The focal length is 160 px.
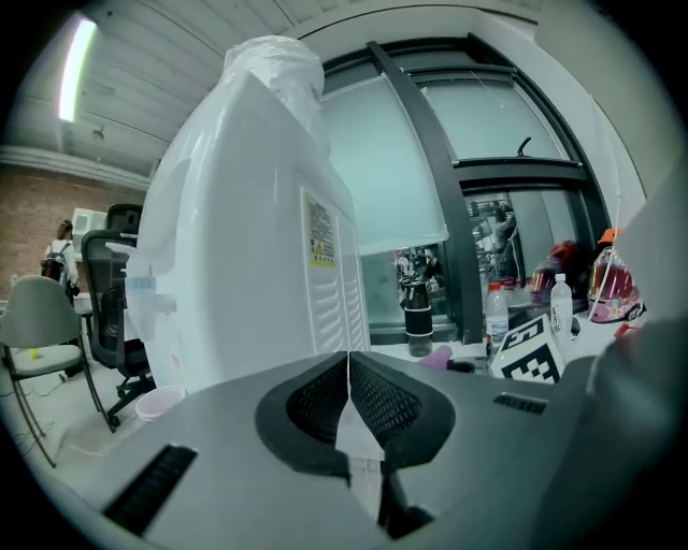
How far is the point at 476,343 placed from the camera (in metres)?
0.460

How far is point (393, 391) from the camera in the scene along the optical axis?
67mm

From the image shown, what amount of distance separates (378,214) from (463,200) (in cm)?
35.9

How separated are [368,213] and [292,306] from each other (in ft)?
2.270

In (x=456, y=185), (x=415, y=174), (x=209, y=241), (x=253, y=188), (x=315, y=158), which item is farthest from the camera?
(x=415, y=174)

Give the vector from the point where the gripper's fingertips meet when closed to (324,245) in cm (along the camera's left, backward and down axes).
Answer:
(3.1, -6.0, -8.5)

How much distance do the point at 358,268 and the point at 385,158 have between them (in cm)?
70.1

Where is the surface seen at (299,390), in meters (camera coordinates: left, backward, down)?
(0.021, -0.063, 0.053)

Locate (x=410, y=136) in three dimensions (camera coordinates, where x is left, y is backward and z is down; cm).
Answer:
(-31.8, -62.8, -68.2)

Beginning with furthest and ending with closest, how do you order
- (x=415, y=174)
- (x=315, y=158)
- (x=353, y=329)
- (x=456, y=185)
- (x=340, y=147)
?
(x=340, y=147) > (x=415, y=174) > (x=456, y=185) > (x=353, y=329) > (x=315, y=158)

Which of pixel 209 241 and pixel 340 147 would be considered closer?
pixel 209 241

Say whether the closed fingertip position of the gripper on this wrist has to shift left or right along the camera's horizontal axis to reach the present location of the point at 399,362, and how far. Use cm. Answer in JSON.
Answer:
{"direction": "right", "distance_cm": 2.5}

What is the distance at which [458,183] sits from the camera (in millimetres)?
514

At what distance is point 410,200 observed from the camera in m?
0.649

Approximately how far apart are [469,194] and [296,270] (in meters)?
0.819

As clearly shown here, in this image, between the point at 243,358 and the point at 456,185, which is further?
the point at 456,185

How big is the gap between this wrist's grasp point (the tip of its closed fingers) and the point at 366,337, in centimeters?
17.9

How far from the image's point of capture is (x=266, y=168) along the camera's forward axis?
0.108 metres

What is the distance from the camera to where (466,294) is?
19.56 inches

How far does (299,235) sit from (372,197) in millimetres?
686

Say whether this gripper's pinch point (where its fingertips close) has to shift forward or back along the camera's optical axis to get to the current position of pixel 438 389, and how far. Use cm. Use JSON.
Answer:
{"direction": "back", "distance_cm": 5.3}

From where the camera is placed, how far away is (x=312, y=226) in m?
0.148

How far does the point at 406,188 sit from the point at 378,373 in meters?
0.766

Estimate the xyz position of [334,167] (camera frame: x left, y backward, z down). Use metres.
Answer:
(0.058, -0.778, -0.580)

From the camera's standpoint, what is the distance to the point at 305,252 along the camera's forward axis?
134mm

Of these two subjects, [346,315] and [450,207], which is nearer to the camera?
[346,315]

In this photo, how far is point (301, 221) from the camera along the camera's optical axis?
0.137m
